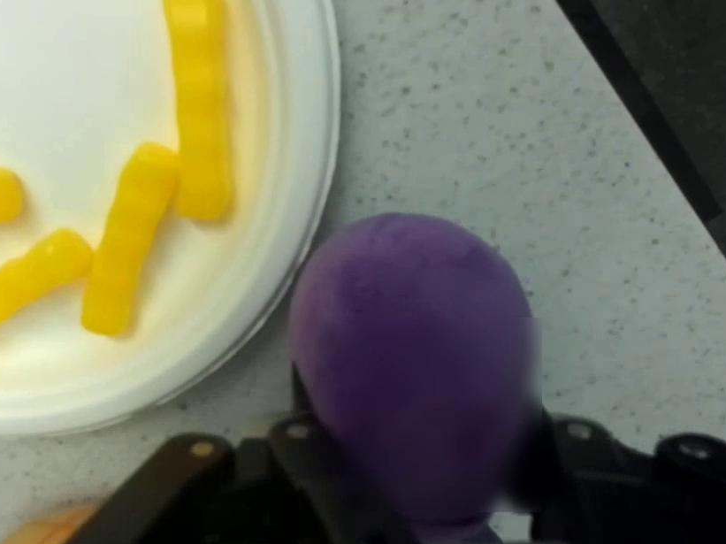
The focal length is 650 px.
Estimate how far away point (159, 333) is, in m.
0.173
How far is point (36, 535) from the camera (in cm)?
18.2
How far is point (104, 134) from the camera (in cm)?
15.6
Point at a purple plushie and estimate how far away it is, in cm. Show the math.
Position in the image: (411, 318)
Edge pixels: (301, 385), (536, 373)
Size in the image = √((536 − 301)² + (385 − 373)²) = 235 px
Actual size ≈ 5.3 cm
Distance = focal length × actual size ÷ size in the image = 650 × 5.3 ÷ 235 = 14.7 cm
